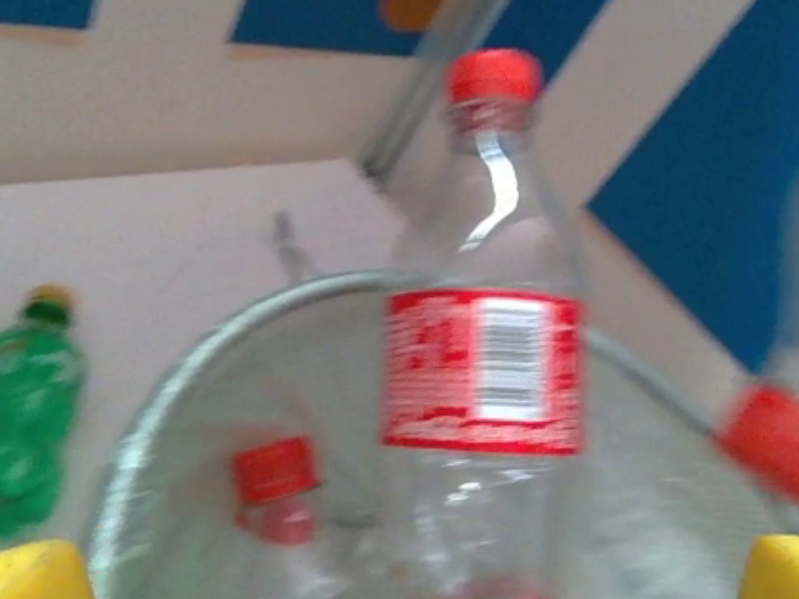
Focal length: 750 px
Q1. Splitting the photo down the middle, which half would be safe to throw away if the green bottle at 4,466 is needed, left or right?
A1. right

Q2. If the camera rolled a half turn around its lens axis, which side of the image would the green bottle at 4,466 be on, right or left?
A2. right

